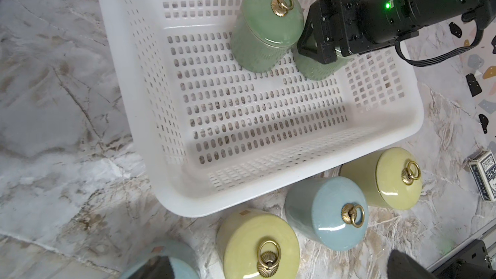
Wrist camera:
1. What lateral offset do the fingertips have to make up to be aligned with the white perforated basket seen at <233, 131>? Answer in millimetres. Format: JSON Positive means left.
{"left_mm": 65}
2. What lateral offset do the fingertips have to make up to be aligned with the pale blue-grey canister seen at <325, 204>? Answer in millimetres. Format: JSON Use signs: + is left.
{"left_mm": -51}
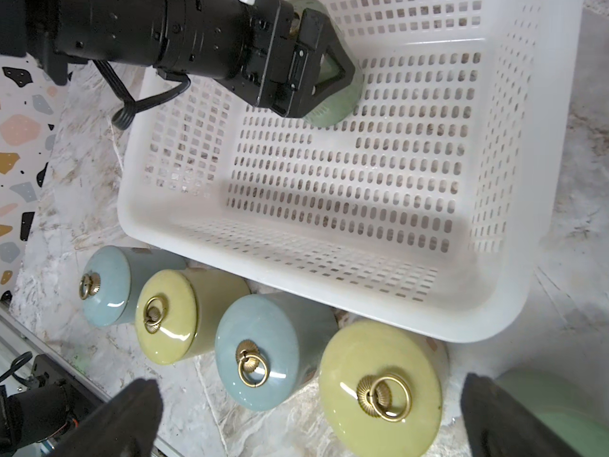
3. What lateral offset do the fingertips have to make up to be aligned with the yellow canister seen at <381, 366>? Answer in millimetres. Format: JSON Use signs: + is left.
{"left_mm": -42}
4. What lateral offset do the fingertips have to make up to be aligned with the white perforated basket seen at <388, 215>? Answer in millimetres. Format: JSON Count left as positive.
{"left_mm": -68}
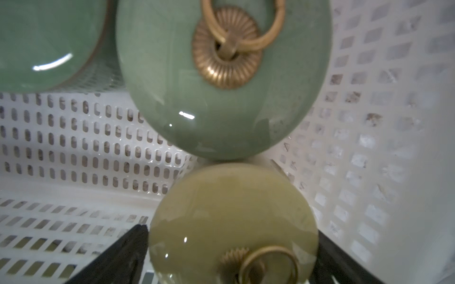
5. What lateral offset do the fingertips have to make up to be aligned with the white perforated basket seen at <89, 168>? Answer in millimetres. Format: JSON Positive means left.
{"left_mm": 129}
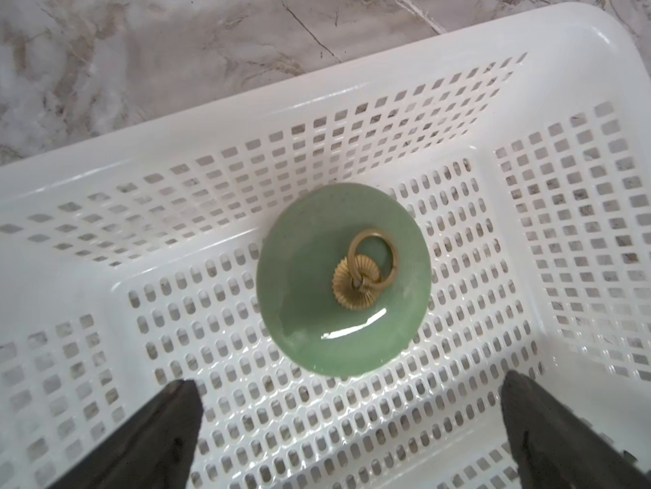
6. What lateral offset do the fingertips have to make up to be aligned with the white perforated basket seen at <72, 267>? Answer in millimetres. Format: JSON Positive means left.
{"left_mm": 146}
